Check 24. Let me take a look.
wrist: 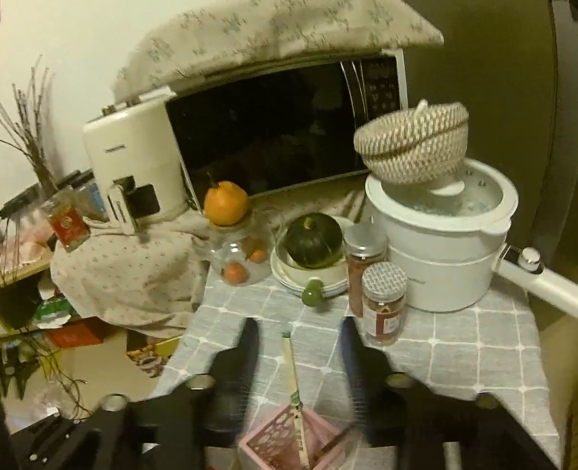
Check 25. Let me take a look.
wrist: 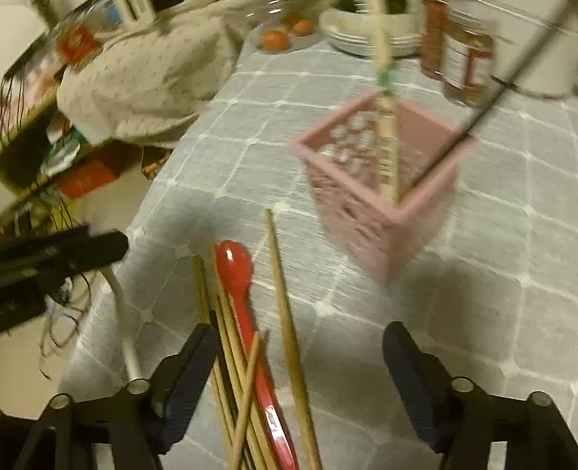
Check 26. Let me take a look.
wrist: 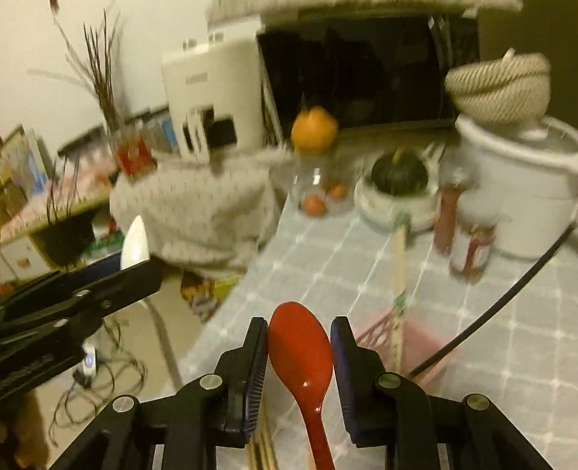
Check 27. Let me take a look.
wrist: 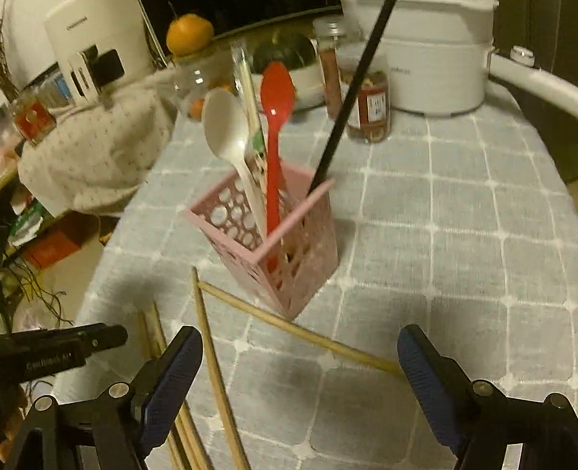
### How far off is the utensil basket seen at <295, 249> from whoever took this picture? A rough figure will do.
Approximately 19 cm.

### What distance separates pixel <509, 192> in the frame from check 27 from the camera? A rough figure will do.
Approximately 25 cm.

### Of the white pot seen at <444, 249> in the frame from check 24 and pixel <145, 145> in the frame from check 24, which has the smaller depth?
The white pot seen at <444, 249> in the frame from check 24.

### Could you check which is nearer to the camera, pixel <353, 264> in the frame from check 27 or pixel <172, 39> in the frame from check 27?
Pixel <353, 264> in the frame from check 27.

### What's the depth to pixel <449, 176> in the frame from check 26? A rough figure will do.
Approximately 33 cm.

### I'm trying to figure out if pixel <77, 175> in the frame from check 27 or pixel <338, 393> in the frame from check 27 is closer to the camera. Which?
Pixel <338, 393> in the frame from check 27.

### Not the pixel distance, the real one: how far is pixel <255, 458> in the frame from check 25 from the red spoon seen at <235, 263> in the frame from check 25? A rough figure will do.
Approximately 15 cm.

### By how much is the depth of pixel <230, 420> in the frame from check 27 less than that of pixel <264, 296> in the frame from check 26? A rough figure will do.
24 cm.

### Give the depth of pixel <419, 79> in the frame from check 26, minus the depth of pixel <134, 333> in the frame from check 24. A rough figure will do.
-27 cm.

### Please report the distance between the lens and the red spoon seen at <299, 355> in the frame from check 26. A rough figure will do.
Approximately 11 cm.

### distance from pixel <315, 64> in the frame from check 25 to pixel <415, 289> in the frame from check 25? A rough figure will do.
Approximately 33 cm.

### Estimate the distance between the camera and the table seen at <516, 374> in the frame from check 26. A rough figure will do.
Approximately 23 cm.

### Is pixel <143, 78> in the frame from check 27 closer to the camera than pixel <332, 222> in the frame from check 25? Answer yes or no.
No.

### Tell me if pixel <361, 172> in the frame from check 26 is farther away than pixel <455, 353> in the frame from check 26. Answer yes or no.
Yes.

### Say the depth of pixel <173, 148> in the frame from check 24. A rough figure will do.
Approximately 62 cm.

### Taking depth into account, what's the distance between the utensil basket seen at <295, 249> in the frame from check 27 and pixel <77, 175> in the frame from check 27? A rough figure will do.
Approximately 66 cm.

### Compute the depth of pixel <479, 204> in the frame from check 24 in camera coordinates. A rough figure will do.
Approximately 33 cm.

